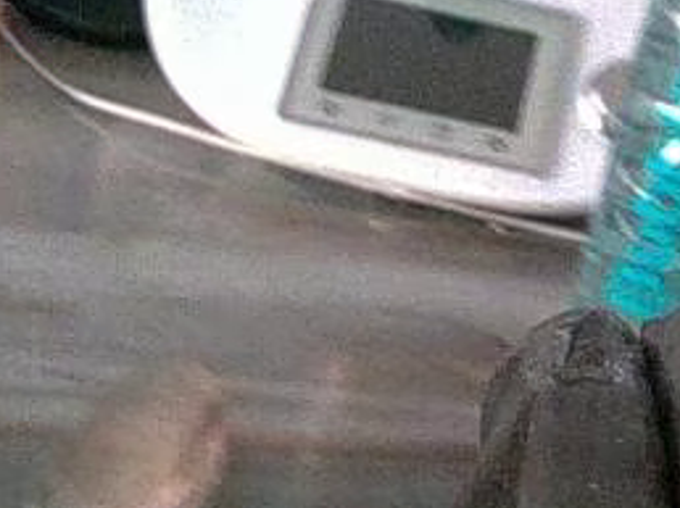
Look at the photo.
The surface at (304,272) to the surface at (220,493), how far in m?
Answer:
Just about 0.145 metres.
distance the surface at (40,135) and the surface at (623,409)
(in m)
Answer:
Estimated: 0.475 metres.
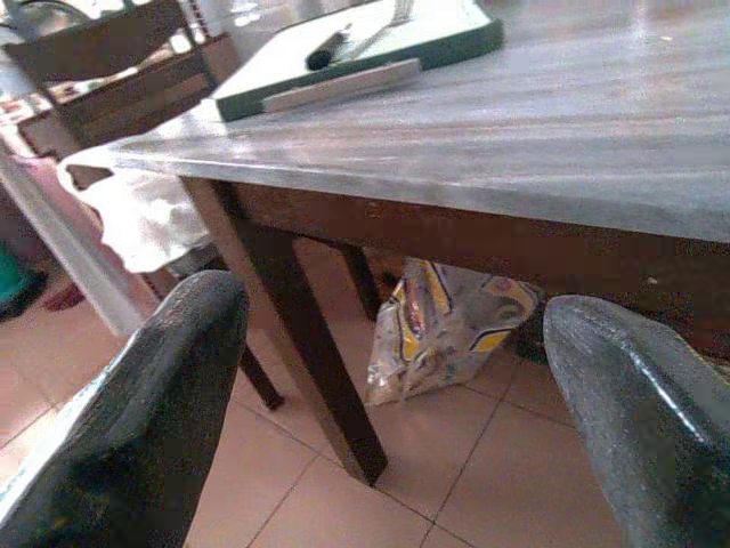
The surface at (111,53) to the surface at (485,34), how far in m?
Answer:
Just about 0.960 metres.
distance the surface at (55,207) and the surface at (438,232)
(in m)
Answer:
Estimated: 1.306 metres.
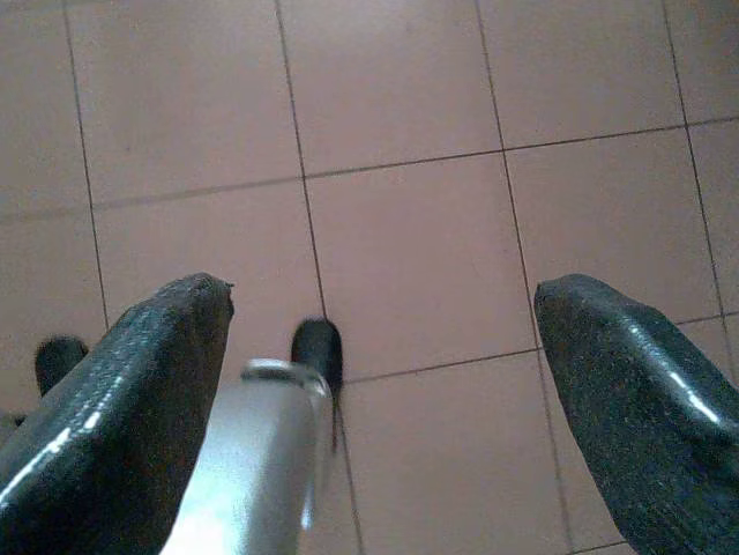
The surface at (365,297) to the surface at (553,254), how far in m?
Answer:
Just about 0.282 metres.
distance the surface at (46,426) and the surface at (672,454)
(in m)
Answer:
Estimated: 0.078 metres.
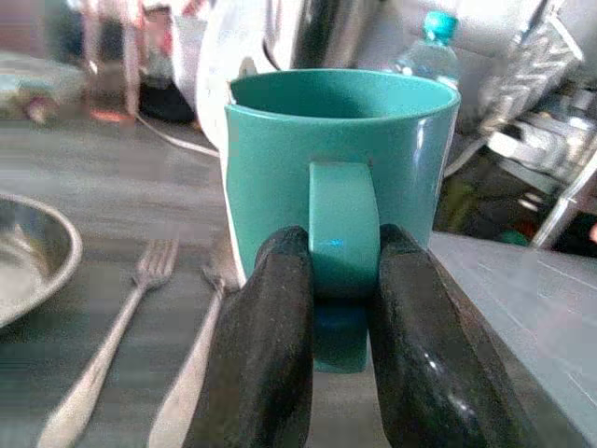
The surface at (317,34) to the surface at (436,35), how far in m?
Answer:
Just about 0.158 metres.
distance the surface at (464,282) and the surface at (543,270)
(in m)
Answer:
Estimated: 0.156 metres.
